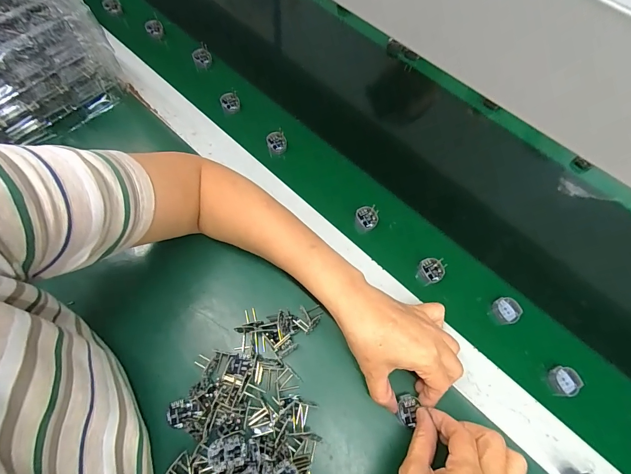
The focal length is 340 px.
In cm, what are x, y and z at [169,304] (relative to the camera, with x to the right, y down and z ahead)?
(-16.0, 7.4, 37.4)

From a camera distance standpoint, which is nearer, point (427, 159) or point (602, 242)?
point (602, 242)

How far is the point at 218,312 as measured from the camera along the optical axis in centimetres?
37.3

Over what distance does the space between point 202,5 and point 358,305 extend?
128.3 centimetres

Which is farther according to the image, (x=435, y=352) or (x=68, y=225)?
(x=435, y=352)

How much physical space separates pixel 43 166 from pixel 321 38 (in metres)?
0.822

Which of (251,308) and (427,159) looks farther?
(427,159)

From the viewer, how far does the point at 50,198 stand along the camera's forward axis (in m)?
0.230

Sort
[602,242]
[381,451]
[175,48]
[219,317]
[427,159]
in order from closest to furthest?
[381,451] → [219,317] → [175,48] → [602,242] → [427,159]

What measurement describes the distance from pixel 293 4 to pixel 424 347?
84.2cm

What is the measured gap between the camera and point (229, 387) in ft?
1.117

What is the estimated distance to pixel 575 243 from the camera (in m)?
0.848

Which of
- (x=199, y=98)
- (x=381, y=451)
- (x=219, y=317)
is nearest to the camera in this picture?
(x=381, y=451)

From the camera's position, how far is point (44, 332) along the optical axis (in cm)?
23.1

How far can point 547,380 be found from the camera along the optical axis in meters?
0.374

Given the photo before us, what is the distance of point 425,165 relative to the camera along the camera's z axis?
1.048 metres

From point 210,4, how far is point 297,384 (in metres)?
1.290

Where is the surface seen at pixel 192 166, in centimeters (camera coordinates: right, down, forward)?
(-13.1, -7.5, 36.5)

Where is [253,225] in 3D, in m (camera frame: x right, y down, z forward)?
(-0.060, -0.011, 0.331)

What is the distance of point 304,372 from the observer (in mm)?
353

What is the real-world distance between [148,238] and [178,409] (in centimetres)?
17.0

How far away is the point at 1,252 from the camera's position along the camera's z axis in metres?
0.206

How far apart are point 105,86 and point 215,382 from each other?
1.379 ft
